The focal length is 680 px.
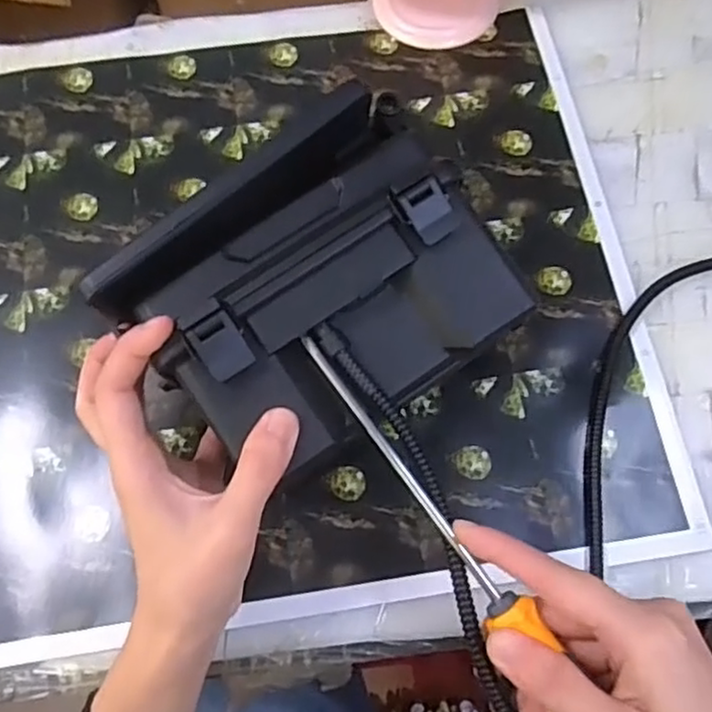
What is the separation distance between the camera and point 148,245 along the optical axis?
0.303 metres

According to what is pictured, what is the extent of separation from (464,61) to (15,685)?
481 mm

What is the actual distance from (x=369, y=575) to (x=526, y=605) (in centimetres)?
11.3

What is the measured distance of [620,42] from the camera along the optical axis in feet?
1.601

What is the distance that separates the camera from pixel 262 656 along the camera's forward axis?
0.369 metres

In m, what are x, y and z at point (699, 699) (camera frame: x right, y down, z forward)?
(0.125, 0.125, 0.248)

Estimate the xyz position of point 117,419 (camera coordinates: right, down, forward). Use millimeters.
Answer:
(-105, 28, 300)

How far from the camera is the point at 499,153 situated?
1.503ft

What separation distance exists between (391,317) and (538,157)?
0.198 m

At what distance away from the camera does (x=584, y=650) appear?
29.0 cm

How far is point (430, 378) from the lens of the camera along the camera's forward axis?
32.9 centimetres

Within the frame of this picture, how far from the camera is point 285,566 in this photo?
37.6cm

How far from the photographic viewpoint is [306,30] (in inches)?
19.65

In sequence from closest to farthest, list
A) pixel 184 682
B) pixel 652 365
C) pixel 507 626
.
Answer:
pixel 507 626
pixel 184 682
pixel 652 365

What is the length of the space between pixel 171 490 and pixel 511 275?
185 mm

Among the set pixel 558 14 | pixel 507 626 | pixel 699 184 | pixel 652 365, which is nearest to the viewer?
pixel 507 626

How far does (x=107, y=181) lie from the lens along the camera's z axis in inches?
17.96

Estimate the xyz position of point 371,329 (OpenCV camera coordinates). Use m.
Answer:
(0.007, -0.013, 0.330)

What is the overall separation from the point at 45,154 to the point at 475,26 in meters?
0.314

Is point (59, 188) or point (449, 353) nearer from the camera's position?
point (449, 353)

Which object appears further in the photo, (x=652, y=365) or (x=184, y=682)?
(x=652, y=365)

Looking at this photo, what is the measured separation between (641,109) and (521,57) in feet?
0.300

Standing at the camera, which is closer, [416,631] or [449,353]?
[449,353]
